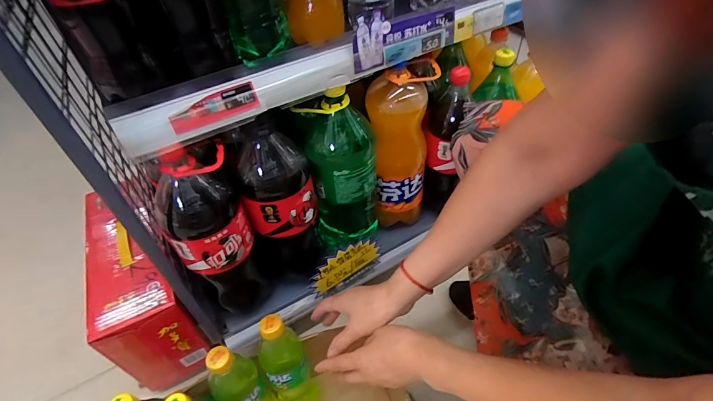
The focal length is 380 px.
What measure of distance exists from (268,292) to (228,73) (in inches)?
14.57

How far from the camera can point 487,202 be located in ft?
1.21

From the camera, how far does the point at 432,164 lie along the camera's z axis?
695 millimetres

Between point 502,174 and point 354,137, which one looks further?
point 354,137

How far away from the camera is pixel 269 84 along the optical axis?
44.6 centimetres

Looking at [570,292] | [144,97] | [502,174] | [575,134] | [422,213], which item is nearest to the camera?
[575,134]

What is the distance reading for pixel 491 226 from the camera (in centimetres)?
37.7

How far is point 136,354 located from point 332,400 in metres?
0.32

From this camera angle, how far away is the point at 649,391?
0.789 ft

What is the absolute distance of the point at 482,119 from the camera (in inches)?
18.87

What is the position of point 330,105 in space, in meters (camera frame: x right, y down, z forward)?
(-0.034, -0.128, 0.509)

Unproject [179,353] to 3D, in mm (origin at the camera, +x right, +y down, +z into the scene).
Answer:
(-297, 256, 629)

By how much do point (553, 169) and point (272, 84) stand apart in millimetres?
316

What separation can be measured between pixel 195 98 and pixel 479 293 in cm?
47.4

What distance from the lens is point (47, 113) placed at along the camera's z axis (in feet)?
1.06

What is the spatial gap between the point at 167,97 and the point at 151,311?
32.2 cm

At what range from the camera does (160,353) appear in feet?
1.99

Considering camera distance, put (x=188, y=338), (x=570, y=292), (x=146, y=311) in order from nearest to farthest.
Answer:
(x=570, y=292) → (x=146, y=311) → (x=188, y=338)

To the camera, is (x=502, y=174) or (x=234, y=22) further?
(x=234, y=22)

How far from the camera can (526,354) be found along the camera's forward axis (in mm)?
572

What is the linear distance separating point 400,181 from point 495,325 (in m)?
0.28

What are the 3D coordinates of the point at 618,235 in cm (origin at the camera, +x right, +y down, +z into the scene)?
(28.1, 3.7, 40.8)

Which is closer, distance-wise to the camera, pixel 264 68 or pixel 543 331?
pixel 264 68
